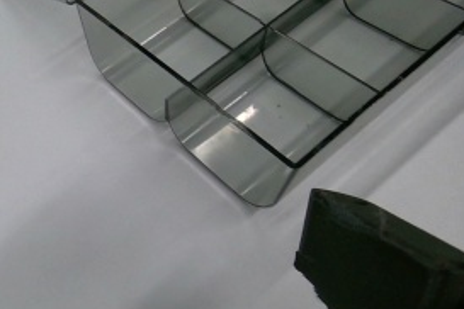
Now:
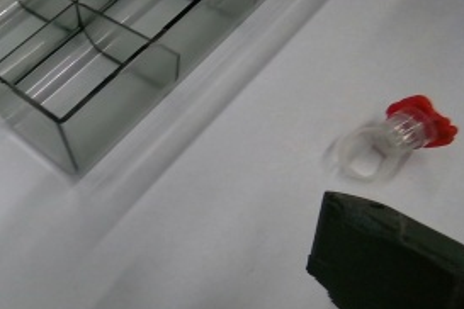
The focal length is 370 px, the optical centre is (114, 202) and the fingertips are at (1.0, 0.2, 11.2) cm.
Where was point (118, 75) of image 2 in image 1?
[350, 125]
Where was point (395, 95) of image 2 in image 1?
out of view
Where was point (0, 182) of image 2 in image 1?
[171, 203]
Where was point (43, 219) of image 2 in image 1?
[218, 248]
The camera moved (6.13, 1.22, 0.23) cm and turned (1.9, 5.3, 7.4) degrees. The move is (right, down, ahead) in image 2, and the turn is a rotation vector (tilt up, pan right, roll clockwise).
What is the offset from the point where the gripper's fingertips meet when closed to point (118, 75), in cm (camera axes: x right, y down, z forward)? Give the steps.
Same point in image 1: (350, 125)
Lens distortion: small
With the camera's turn undone = (350, 125) rotated by (-1.9, -5.3, -7.4) degrees = (293, 115)
Shift in x = 293 - 118 = 175 px
Pixels from centre = 293 - 114 = 179 px
Depth = (focal length * move right - pixels from centre * move ahead) / shift = (370 * 6.13 - 179 * 0.23) / 175 = (2268.1 - 41.17) / 175 = 2226.93 / 175 = 12.7 cm
Right of the camera = (x - centre x) * depth / focal length = (118 - 114) * 12.7 / 370 = 0.1 cm
Down from the camera = (y - centre y) * depth / focal length = (75 - 202) * 12.7 / 370 = -4.4 cm
Offset = (right, down, depth) - fingertips = (0.1, -4.4, 12.7) - (1.0, 0.2, 11.2) = (-0.9, -4.6, 1.5) cm
Is that point where the fingertips would close? no
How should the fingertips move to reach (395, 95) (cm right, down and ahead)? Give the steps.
Same point in image 1: out of view, so can't triangulate
Estimated depth ~ 16.1 cm
Right of the camera ~ 12.4 cm
Down from the camera ~ -4.7 cm
Offset = (right, down, depth) - fingertips = (12.4, -4.7, 16.1) - (1.0, 0.2, 11.2) = (11.4, -4.9, 4.9) cm
Is that point where the fingertips would close? no
